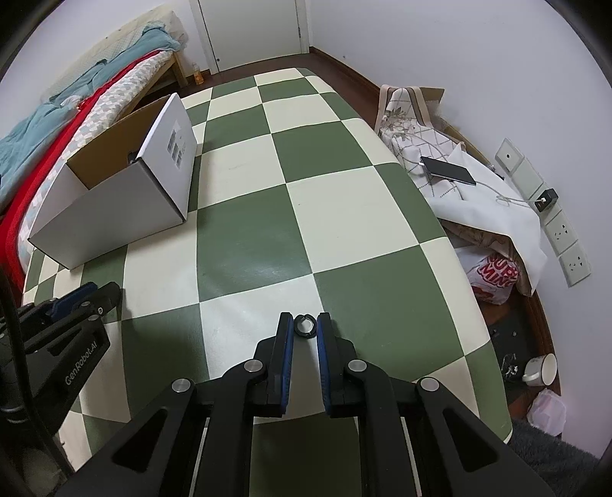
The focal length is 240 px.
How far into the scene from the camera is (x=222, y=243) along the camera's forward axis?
6.35 inches

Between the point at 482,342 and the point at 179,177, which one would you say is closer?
the point at 482,342

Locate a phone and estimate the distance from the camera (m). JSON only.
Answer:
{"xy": [450, 170], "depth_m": 0.500}

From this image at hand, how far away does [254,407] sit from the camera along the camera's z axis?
6.1cm

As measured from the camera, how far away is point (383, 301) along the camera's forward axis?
135 mm

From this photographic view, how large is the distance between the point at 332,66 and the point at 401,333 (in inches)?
78.69

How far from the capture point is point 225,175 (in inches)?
7.64

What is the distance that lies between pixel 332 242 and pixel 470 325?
109 millimetres

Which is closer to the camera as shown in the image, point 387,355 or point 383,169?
point 387,355

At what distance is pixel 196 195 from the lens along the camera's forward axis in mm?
187

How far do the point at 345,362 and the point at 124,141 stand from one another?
29.7cm

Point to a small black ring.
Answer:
(305,325)

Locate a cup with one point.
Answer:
[541,369]

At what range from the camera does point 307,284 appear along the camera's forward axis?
143 mm

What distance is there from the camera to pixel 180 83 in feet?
4.844

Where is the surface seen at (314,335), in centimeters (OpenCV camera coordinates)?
(0.5, 4.3, 12.9)

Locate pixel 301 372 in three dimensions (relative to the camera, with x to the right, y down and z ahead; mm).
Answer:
(-2, 63, 120)

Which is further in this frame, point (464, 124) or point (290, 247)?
point (464, 124)

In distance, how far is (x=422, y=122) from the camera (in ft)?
1.975

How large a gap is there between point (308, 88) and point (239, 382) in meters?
0.347
